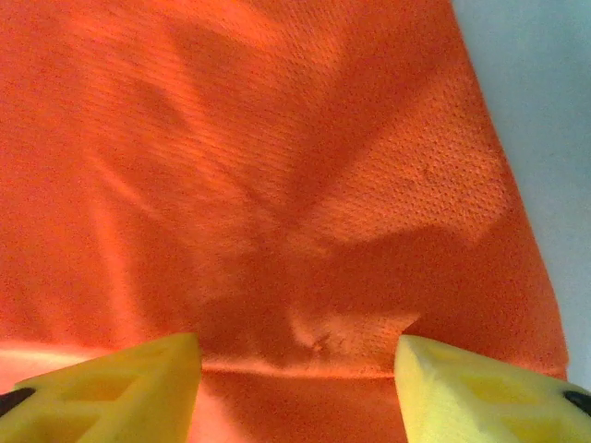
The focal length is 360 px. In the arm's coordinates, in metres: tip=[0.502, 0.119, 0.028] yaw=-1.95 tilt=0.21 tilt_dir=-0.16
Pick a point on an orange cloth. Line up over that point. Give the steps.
Orange cloth: pixel (276, 165)
Going straight down, the gripper lands at: (298, 351)
Error right in the image ≈ -0.006 m
Error up in the image ≈ 0.047 m
Image right, in the arm's axes = (cos(yaw), sin(yaw)) = (cos(-1.95), sin(-1.95)) = (-0.370, -0.929)
Image up, in the arm's axes = (-sin(yaw), cos(yaw)) = (0.929, -0.370)
Move = error right × image right + error up × image up = -0.006 × (-0.370, -0.929) + 0.047 × (0.929, -0.370) = (0.046, -0.012) m
Target = tip + move = (0.502, 0.119) + (0.046, -0.012) = (0.548, 0.107) m
Length of the move = √(0.046² + (-0.012)²) = 0.048 m
Lined up to begin with (within 0.02 m)? 0.048 ≥ 0.02, so no
